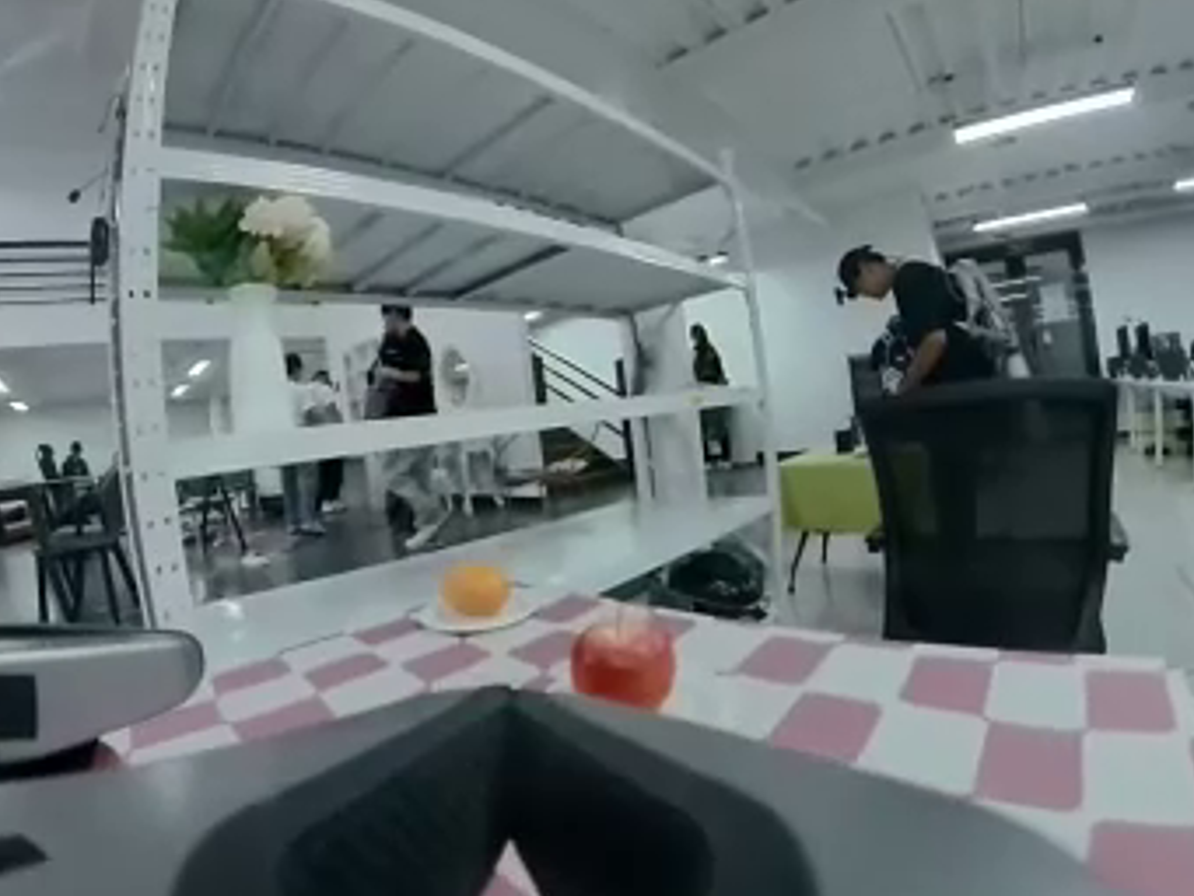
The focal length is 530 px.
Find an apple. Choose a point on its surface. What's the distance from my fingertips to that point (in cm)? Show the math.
Where the fingertips would meet: at (499, 686), depth ≈ 10.7 cm
Apple: at (621, 663), depth ≈ 36.0 cm
Forward = object depth - fingertip depth = 36.0 - 10.7 = 25.3 cm
Right of the fingertips ≈ 7.1 cm
Down from the fingertips ≈ 10.9 cm
Straight-line distance = sqrt(forward^2 + right^2 + down^2) = sqrt(25.3^2 + 7.1^2 + 10.9^2) = 28.4 cm
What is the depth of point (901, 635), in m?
1.00
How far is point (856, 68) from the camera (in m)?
2.52
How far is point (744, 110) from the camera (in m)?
3.03
